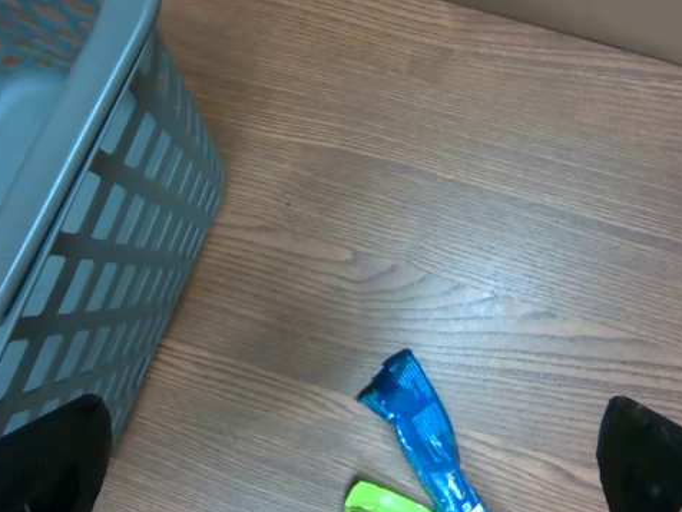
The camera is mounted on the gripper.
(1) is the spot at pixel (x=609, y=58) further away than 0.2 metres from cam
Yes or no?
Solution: Yes.
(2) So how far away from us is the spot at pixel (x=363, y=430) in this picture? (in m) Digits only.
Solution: 0.404
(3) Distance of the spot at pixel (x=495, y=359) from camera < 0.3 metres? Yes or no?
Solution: No.
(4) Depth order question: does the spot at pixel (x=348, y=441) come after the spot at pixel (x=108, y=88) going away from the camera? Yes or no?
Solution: Yes.
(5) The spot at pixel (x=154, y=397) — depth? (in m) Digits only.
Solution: 0.414
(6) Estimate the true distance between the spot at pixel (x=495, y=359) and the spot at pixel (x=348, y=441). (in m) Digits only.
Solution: 0.147
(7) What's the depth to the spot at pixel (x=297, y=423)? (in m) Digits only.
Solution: 0.407
